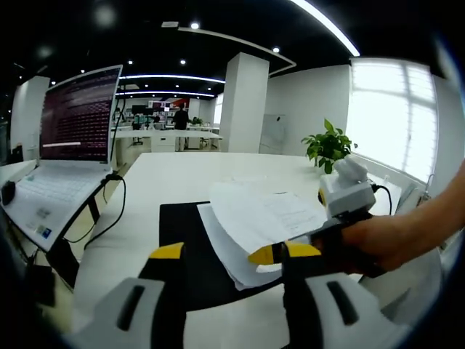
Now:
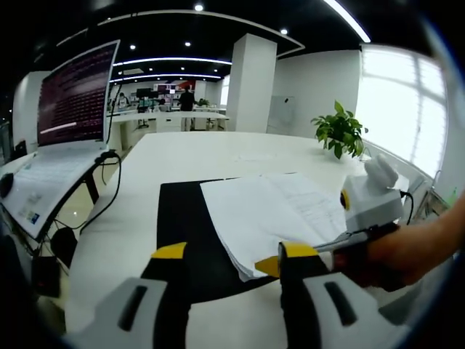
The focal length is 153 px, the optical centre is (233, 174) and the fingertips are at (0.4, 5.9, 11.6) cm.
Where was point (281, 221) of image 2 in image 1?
[272, 237]
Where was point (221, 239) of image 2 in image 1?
[217, 254]
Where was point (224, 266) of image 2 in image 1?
[221, 278]
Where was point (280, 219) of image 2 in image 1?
[271, 235]
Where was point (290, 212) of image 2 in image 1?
[280, 230]
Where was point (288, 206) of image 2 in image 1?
[278, 224]
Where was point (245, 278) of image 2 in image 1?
[240, 287]
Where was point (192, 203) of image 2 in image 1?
[189, 222]
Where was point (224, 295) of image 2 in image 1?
[220, 303]
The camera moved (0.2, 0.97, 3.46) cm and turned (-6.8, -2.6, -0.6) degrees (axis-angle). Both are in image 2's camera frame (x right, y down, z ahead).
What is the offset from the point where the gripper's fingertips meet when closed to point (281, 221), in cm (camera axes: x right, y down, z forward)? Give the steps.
In image 1: (272, 237)
Lens distortion: small
Without the rotation = (272, 237) rotated by (6.8, 2.6, 0.6) degrees = (277, 218)
Shift in x = 277 - 281 = -4 px, too small to triangulate
Depth ≈ 29.8 cm
Right of the camera ≈ 9.9 cm
Down from the camera ≈ 9.8 cm
Offset = (right, down, depth) - fingertips = (9.9, 9.8, 29.8) - (0.4, 5.9, 11.6) = (9.5, 3.9, 18.2) cm
Between the fingers? no
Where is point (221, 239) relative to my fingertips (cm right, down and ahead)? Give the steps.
In image 1: (217, 254)
Lens distortion: small
Without the rotation = (217, 254) rotated by (6.8, 2.6, 0.6) degrees = (224, 232)
Shift in y = 232 - 239 = -7 px, too small to triangulate
Depth ≈ 25.0 cm
Right of the camera ≈ -2.2 cm
Down from the camera ≈ 11.4 cm
Offset = (right, down, depth) - fingertips = (-2.2, 11.4, 25.0) - (0.4, 5.9, 11.6) = (-2.6, 5.5, 13.4) cm
Between the fingers? no
